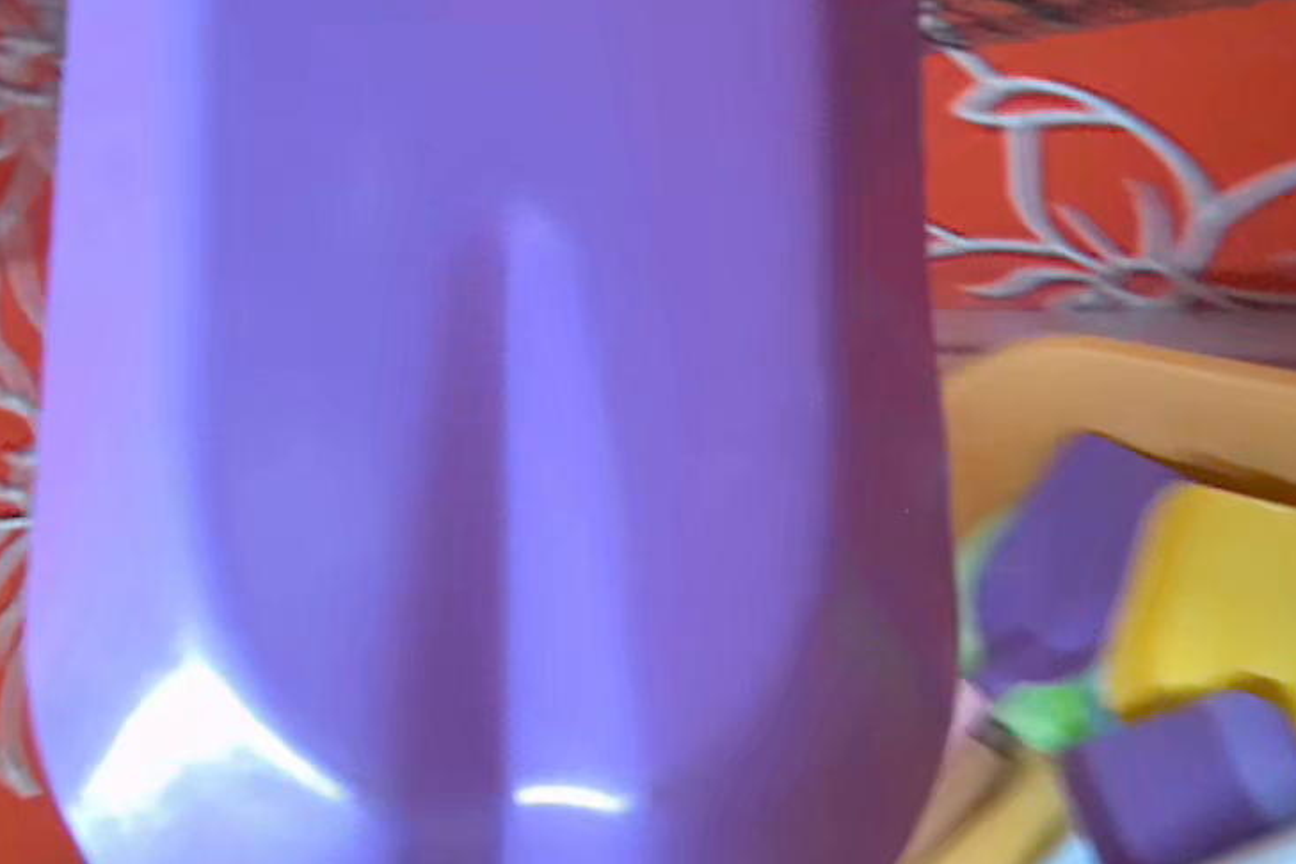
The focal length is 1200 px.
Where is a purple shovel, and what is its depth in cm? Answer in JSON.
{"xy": [496, 546], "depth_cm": 6.9}
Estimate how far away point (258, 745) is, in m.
0.066
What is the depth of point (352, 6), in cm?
7.5
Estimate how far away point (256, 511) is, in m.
0.068
